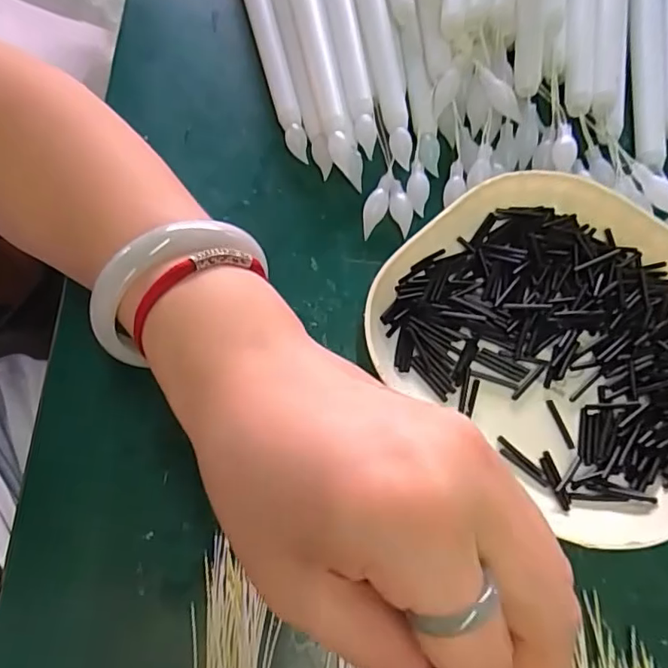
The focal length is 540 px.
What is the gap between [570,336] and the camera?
0.790 ft

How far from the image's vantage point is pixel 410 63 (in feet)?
0.957

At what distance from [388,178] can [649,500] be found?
0.565ft

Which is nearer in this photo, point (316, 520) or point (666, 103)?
point (316, 520)

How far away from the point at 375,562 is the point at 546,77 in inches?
10.64

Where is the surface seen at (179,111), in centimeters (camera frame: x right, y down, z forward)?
(-8.6, -12.4, 29.0)

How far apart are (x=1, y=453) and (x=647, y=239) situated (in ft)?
1.299

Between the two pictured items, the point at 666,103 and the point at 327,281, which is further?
the point at 666,103

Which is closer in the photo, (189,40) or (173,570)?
(173,570)

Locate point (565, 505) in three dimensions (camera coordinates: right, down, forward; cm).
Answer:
(8.5, 6.4, 21.2)

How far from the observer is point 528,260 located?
250mm

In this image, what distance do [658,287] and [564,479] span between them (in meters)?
0.097

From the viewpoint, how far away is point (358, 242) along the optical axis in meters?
0.261

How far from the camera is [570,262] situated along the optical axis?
0.252 m

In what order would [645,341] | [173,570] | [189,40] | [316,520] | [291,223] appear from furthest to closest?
1. [189,40]
2. [291,223]
3. [645,341]
4. [173,570]
5. [316,520]

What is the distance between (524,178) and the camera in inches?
10.09

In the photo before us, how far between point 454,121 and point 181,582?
9.64 inches

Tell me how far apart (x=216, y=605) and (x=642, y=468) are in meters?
0.165

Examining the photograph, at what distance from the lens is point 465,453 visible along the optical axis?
0.397 ft

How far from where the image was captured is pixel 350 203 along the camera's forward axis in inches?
10.56

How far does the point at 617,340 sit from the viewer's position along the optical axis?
0.239m

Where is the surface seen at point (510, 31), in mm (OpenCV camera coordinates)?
(89, -157, 289)

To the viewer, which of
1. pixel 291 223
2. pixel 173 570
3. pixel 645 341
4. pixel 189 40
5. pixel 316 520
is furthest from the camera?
pixel 189 40
